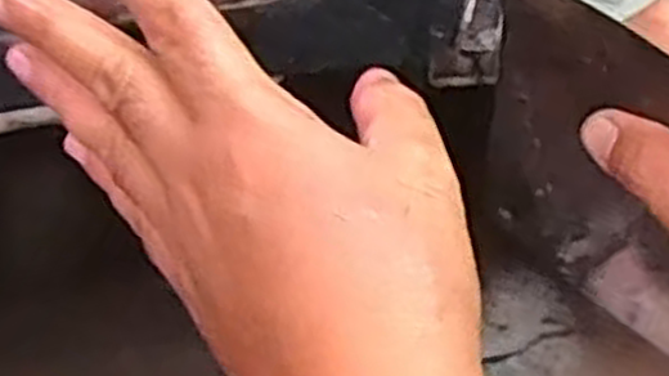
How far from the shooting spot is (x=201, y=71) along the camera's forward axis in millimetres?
274

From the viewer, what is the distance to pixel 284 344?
25.5cm

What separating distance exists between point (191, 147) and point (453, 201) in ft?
0.24

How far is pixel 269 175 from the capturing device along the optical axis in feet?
0.86

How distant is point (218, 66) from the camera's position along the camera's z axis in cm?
27.3

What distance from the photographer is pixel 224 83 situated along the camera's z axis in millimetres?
271

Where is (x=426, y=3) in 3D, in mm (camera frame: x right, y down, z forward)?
(31, -62, 337)

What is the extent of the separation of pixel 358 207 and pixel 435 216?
21 mm

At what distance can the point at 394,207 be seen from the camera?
0.856 feet

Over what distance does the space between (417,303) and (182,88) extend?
0.09 meters

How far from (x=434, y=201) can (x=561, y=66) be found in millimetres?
96

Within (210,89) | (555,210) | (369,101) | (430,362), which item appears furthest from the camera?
(555,210)

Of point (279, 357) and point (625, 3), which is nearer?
point (279, 357)

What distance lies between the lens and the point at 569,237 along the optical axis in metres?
0.39

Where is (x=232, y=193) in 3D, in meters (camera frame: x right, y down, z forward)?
(-0.027, 0.002, 0.265)

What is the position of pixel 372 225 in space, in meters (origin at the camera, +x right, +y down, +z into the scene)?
(0.010, 0.010, 0.257)

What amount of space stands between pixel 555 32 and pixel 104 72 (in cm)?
14.5

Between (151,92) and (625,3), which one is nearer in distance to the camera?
(151,92)

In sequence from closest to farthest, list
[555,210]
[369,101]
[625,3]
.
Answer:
[369,101], [625,3], [555,210]

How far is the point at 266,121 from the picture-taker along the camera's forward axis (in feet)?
0.87

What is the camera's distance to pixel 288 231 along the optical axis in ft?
0.85

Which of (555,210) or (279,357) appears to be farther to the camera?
(555,210)

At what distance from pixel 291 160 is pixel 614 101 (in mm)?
122
